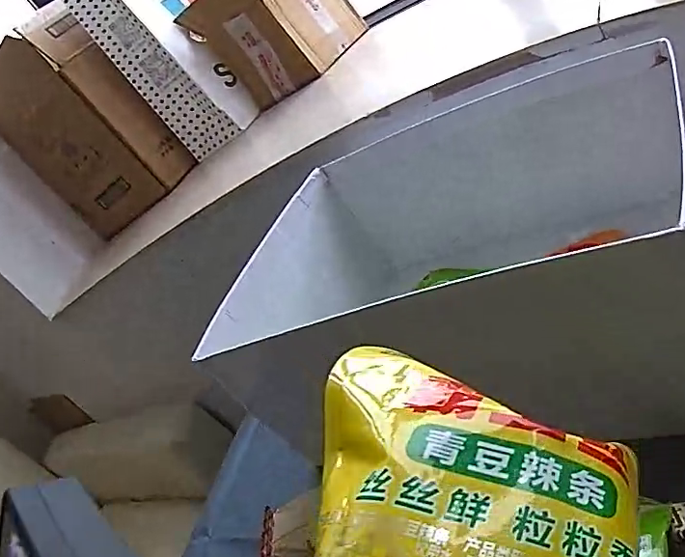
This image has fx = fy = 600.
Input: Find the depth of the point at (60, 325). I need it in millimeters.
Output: 939
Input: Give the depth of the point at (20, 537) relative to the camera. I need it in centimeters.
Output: 15.9
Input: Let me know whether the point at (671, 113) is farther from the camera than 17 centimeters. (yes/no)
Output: Yes.
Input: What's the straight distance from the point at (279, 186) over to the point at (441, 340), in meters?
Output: 0.354
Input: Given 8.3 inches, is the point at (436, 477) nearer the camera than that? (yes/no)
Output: Yes.
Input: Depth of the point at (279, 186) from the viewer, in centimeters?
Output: 57.6
